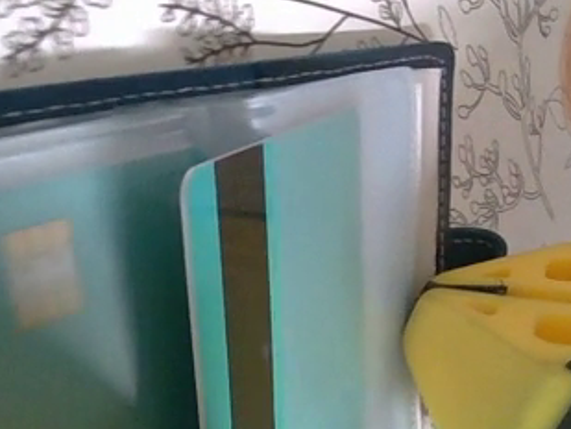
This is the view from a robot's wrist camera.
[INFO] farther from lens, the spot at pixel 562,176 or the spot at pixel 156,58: The spot at pixel 562,176.
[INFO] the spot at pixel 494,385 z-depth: 12.6 centimetres.
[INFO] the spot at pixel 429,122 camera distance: 15.0 centimetres.
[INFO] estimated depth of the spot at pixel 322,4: 12.9 centimetres.
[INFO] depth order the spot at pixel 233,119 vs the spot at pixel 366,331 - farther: The spot at pixel 366,331.
